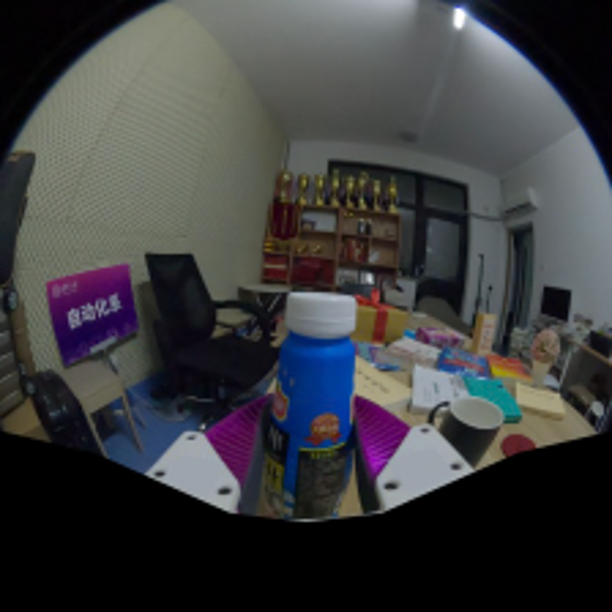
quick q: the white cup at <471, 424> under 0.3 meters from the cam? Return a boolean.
true
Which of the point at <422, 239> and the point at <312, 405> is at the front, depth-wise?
the point at <312, 405>
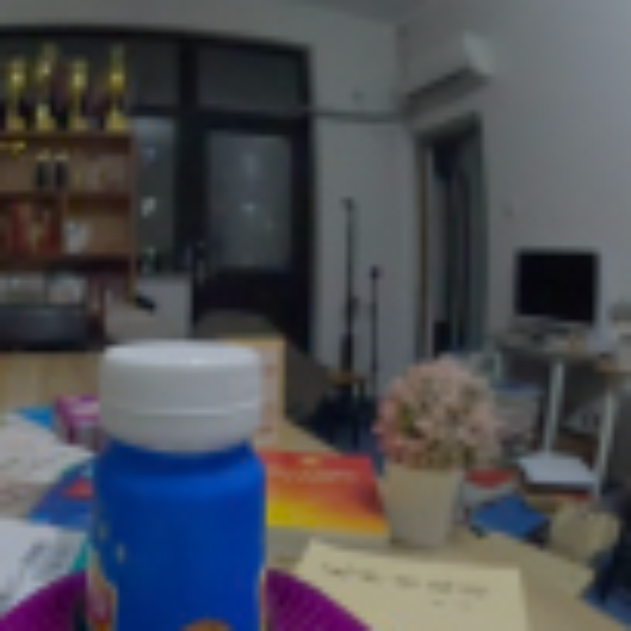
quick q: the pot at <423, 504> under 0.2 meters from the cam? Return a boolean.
false
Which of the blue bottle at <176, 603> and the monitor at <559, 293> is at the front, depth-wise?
the blue bottle
